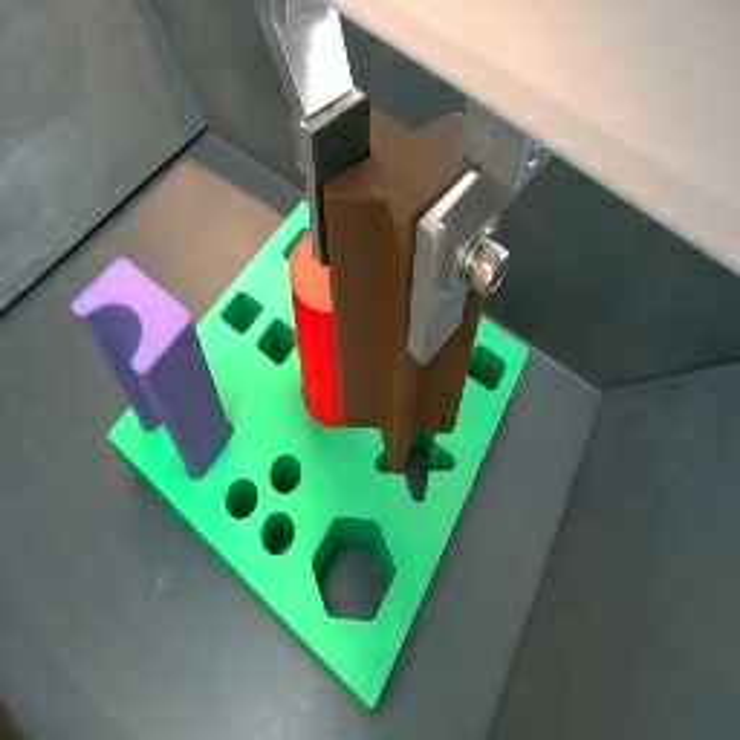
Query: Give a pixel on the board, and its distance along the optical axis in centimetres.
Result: (403, 620), 27.3 cm
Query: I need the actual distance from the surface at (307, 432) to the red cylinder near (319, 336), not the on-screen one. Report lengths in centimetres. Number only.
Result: 8.3
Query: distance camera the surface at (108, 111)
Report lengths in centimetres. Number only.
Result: 47.9
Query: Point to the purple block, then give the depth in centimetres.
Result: (151, 359), 22.9 cm
